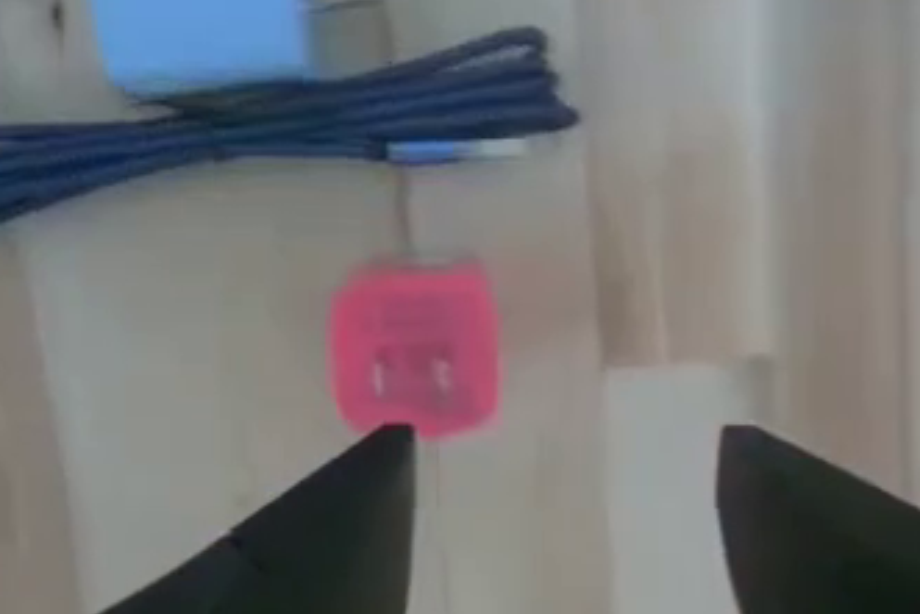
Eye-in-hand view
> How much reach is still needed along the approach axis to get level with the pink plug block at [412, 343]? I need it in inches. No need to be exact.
3
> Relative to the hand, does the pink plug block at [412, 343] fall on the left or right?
left
